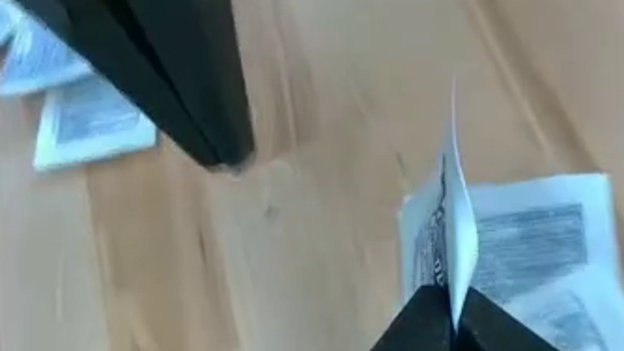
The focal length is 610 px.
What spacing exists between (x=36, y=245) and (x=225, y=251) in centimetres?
7.7

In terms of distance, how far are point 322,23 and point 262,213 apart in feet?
0.201

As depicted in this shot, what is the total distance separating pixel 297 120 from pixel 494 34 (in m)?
0.061

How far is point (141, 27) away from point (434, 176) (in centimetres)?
7.6

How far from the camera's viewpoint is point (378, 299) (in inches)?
6.00

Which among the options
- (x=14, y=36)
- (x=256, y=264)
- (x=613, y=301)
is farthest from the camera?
(x=14, y=36)

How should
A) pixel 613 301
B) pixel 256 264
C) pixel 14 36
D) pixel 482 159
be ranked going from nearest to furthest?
1. pixel 613 301
2. pixel 482 159
3. pixel 256 264
4. pixel 14 36

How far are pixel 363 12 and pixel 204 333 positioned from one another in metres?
0.104

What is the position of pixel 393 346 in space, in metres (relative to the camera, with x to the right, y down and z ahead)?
(0.011, 0.023, 0.079)

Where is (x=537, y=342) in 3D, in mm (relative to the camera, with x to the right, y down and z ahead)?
(31, 23, 79)

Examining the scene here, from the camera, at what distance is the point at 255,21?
0.672 feet

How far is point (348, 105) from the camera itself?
0.176 meters

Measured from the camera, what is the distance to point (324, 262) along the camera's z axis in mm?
163

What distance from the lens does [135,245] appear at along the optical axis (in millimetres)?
197

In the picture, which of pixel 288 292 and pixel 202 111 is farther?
pixel 288 292

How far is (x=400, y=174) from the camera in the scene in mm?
161

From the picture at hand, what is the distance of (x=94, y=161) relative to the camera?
21.8 centimetres

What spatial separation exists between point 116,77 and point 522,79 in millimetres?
96

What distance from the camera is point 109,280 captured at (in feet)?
0.647

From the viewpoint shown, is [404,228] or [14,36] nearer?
[404,228]

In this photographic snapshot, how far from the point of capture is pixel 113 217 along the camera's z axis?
20.6 centimetres

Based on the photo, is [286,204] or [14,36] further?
[14,36]

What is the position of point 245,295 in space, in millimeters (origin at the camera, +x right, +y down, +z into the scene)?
(-18, 34, 172)
